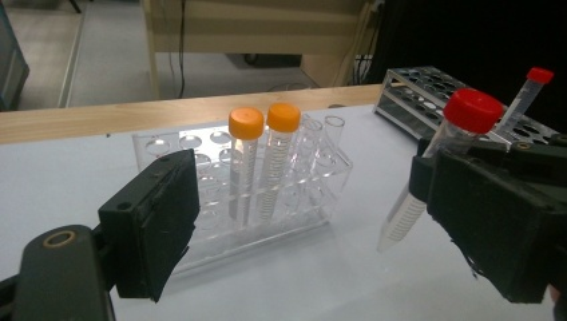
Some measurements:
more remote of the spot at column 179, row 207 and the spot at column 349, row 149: the spot at column 349, row 149
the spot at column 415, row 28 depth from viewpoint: 129.7 cm
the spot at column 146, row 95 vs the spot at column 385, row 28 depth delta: 31.2 cm
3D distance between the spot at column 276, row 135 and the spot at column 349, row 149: 21.7 cm
